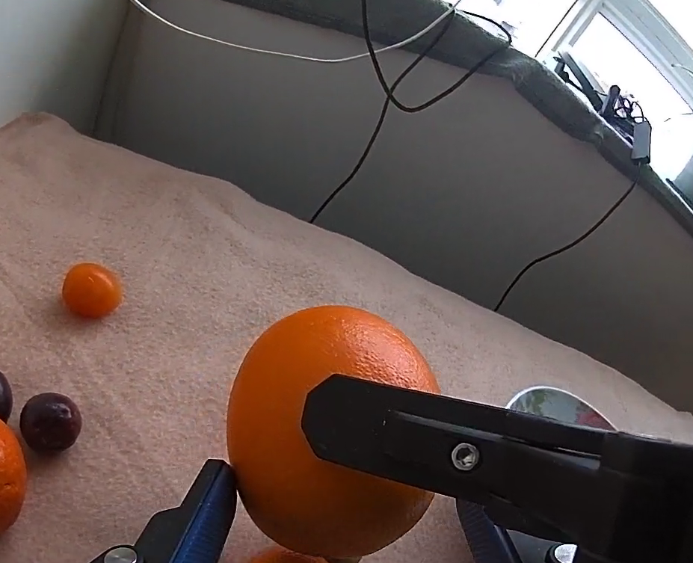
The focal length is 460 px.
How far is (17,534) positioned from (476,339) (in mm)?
311

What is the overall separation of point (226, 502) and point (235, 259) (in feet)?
0.594

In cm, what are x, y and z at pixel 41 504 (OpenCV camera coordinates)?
(-10.8, 7.3, 12.0)

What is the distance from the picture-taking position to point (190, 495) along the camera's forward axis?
93 millimetres

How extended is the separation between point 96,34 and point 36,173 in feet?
0.600

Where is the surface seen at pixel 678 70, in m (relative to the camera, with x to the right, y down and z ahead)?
(0.968, -0.673, 1.000)

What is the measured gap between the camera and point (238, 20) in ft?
1.212

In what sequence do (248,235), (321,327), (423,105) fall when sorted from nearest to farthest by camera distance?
1. (321,327)
2. (248,235)
3. (423,105)

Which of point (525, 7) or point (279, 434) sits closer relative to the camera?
point (279, 434)

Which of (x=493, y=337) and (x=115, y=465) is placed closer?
(x=115, y=465)

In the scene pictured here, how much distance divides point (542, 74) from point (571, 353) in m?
0.278

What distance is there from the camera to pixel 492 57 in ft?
1.254

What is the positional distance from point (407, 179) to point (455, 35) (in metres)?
0.154

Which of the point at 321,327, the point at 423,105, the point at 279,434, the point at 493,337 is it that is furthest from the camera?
the point at 423,105

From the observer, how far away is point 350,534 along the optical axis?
0.102 metres

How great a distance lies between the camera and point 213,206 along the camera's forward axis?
0.959ft

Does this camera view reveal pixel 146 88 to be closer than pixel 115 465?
No

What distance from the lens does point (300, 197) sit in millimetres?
465

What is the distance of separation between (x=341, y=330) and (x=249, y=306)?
0.128 meters

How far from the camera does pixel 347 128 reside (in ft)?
1.394

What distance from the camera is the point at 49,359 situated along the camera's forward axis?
0.164 meters

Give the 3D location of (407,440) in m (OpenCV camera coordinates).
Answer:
(0.011, 0.029, 0.081)

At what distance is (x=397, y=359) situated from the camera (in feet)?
0.413
